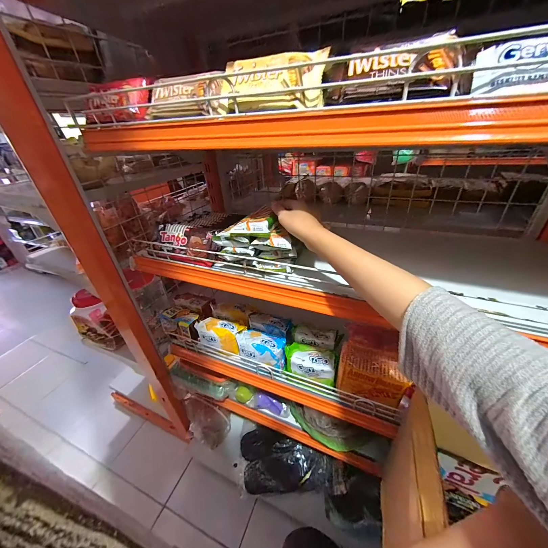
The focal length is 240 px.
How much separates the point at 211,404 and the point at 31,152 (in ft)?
2.794

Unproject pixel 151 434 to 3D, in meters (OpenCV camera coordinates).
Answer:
(-0.546, 0.717, 1.055)

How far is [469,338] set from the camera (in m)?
0.197

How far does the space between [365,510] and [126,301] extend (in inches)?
36.31

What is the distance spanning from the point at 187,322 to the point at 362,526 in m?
0.792

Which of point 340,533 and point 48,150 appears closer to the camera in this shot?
point 48,150

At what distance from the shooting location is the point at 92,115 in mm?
408

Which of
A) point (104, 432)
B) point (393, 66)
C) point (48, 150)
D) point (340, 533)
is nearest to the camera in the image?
point (393, 66)

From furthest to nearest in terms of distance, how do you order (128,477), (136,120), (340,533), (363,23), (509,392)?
(128,477), (340,533), (363,23), (136,120), (509,392)

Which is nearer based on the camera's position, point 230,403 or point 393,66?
point 393,66

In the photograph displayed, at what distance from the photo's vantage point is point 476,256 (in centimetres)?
61.0

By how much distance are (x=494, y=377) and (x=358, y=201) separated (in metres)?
0.715

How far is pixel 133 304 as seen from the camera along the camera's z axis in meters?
0.627

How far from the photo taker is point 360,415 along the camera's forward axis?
1.706 feet

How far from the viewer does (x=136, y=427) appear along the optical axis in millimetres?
1050

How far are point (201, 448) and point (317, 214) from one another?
102.7 cm

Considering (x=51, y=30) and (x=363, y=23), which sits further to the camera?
(x=363, y=23)

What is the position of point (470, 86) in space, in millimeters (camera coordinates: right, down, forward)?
(189, -181, 228)

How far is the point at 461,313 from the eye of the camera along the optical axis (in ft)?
0.699

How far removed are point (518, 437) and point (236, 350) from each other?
0.558 metres

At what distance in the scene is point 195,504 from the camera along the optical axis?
0.868 meters

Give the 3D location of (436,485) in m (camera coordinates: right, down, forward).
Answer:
(0.201, 0.261, 0.293)

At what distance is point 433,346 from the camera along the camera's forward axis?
217mm
